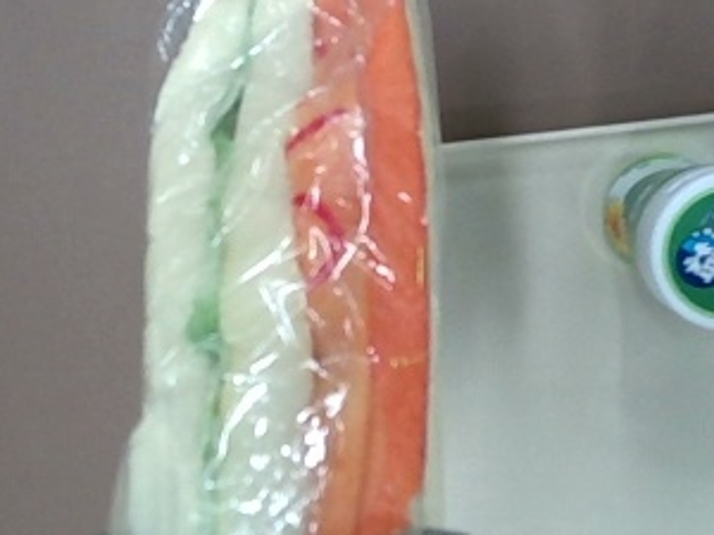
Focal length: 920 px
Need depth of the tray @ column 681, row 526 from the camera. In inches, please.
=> That's 16.3 inches.
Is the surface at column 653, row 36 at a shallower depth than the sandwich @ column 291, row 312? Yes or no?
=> no
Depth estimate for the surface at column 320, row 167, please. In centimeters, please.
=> 13.1 centimeters or so.
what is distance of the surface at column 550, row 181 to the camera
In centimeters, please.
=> 38.2 centimeters or so.
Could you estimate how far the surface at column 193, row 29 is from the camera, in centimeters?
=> Depth: 14.5 centimeters.
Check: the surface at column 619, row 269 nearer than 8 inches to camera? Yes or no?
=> no
